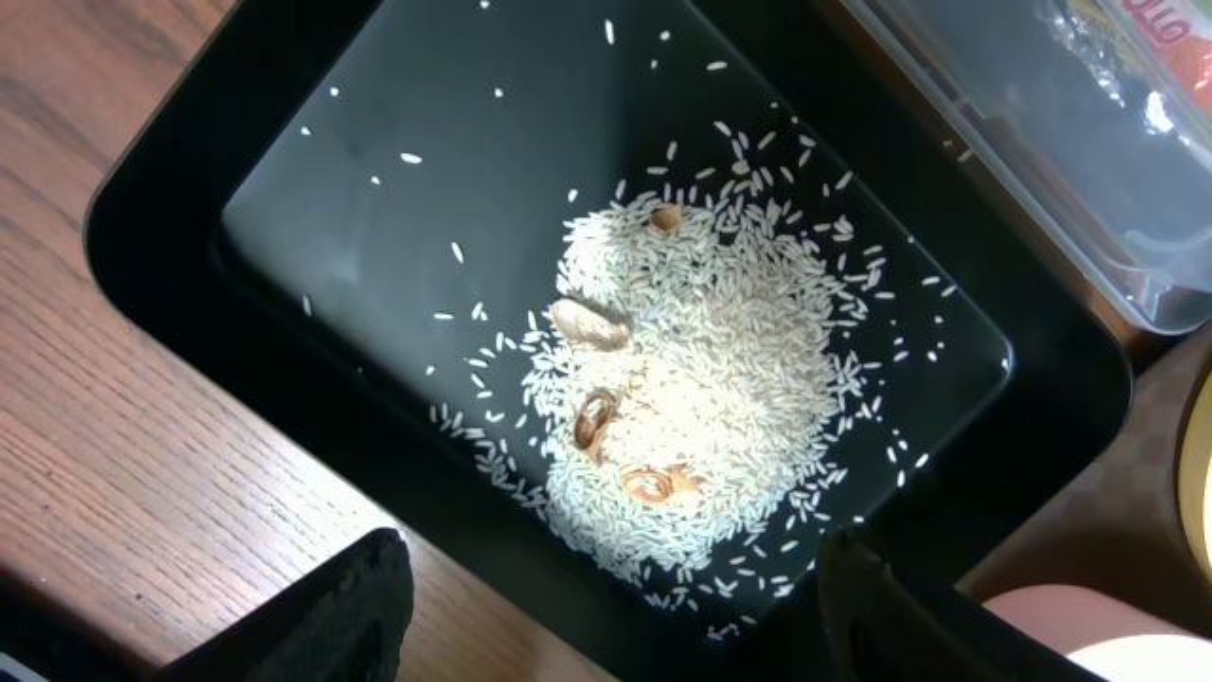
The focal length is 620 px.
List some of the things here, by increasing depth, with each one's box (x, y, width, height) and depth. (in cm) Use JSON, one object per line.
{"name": "clear plastic container", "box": [843, 0, 369, 333], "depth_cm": 19.5}
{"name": "black tray", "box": [87, 0, 1044, 678], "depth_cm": 20.1}
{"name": "white rice pile", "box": [523, 193, 339, 392], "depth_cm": 21.6}
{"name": "copper ring", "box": [574, 390, 43, 61], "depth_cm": 21.9}
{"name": "copper ring", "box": [621, 470, 53, 34], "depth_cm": 22.5}

